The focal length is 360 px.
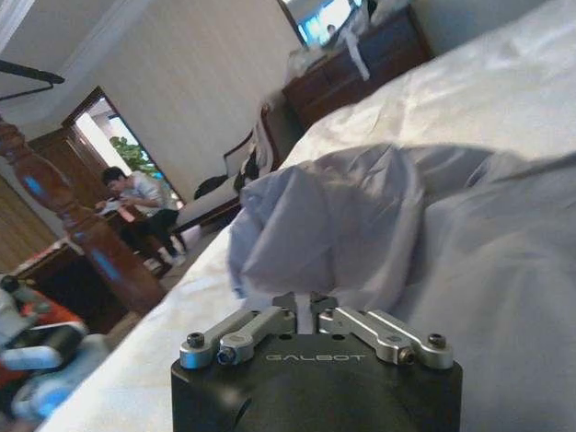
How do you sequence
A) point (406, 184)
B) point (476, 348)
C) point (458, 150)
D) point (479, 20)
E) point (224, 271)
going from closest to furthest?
point (476, 348) → point (406, 184) → point (458, 150) → point (224, 271) → point (479, 20)

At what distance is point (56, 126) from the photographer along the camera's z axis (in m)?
4.75

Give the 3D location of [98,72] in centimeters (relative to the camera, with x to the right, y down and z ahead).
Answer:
(-220.4, -167.5, 416.8)

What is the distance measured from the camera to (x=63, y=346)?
6.577 ft

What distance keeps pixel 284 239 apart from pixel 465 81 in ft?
2.57

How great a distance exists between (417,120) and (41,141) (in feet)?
16.06

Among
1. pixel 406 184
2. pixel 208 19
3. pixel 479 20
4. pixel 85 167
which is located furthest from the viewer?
pixel 85 167

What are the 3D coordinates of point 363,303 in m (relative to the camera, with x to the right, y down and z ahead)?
(0.055, 0.064, 0.262)

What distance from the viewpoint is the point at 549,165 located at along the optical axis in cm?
30.5

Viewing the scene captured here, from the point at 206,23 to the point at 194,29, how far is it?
0.15 metres

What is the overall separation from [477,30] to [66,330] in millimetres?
3597

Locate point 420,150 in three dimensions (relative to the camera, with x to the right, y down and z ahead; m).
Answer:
(0.172, -0.085, 0.470)

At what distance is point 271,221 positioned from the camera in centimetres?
31.2

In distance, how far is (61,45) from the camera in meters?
3.77

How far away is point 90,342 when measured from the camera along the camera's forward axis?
2210 mm

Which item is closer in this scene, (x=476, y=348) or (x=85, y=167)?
(x=476, y=348)

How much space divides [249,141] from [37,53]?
231.5cm

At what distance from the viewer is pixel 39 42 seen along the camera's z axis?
3449mm

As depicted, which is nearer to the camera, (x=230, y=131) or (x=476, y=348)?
(x=476, y=348)

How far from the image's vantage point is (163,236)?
3.78 metres

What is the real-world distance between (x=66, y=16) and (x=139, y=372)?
3.98 m

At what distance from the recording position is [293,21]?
10.506 feet

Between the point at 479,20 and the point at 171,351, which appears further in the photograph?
the point at 479,20
